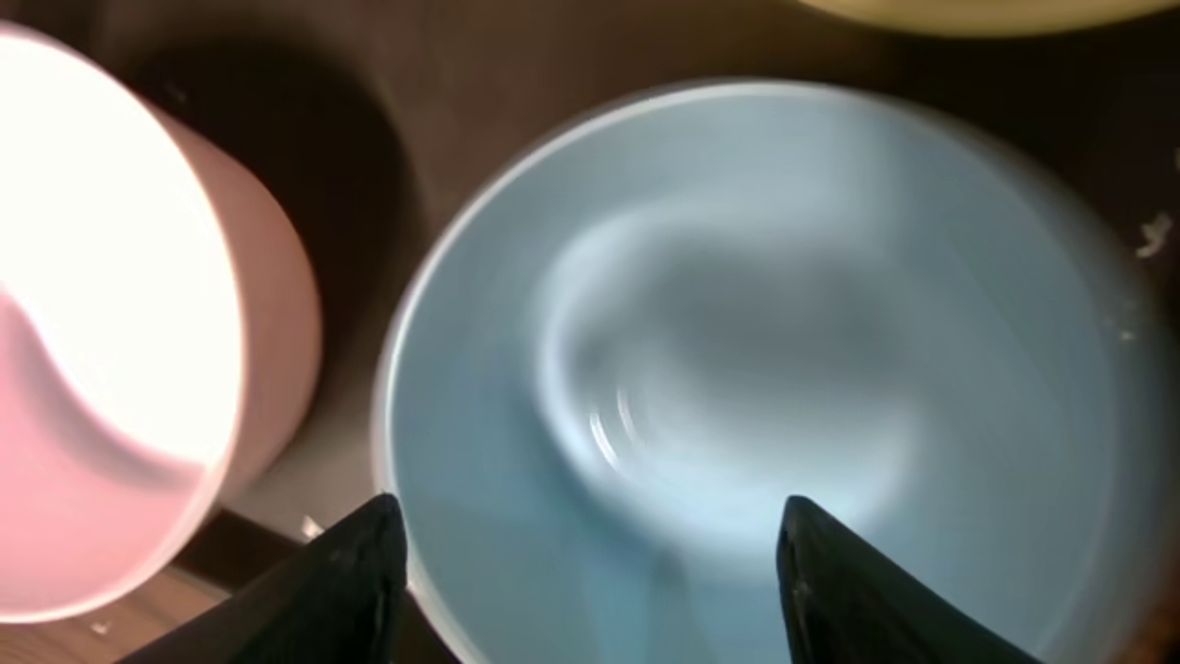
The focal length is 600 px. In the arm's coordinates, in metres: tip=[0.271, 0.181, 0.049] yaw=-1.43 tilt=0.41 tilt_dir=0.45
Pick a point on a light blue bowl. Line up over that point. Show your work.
Light blue bowl: pixel (771, 297)
Where the gripper would land: (613, 463)
Gap right in the picture ≈ 0.037 m
Gap up in the picture ≈ 0.041 m
Picture right, in the arm's axes = (cos(yaw), sin(yaw)) = (cos(-1.43), sin(-1.43)) = (0.140, -0.990)
Picture up, in the arm's axes = (-sin(yaw), cos(yaw)) = (0.990, 0.140)
Move = gap right × picture right + gap up × picture up = 0.037 × (0.140, -0.990) + 0.041 × (0.990, 0.140) = (0.046, -0.031) m
Goal = tip + move = (0.271, 0.181) + (0.046, -0.031) = (0.317, 0.150) m
Distance to move = √(0.046² + (-0.031)²) = 0.055 m
Lined up to begin with (within 0.02 m)? 0.055 ≥ 0.02, so no
